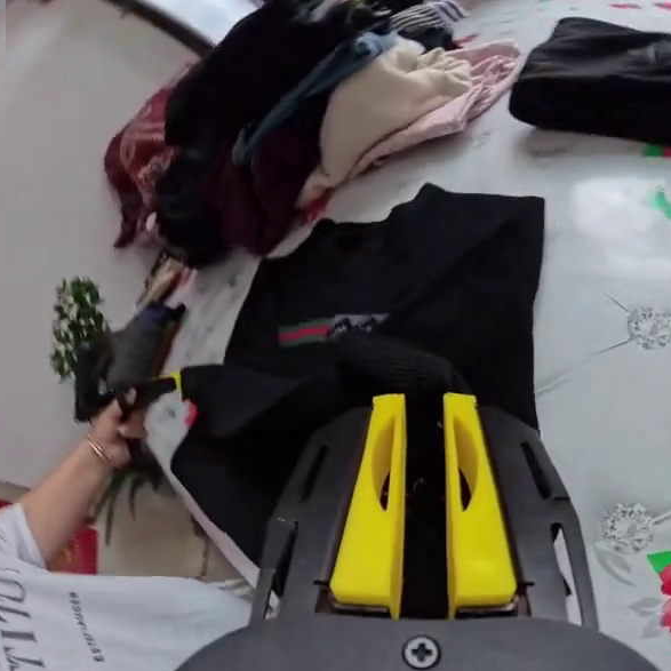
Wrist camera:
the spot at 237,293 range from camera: 81.6 centimeters
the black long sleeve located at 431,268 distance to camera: 34.8 centimeters
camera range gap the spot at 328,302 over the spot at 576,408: 26.5 centimeters
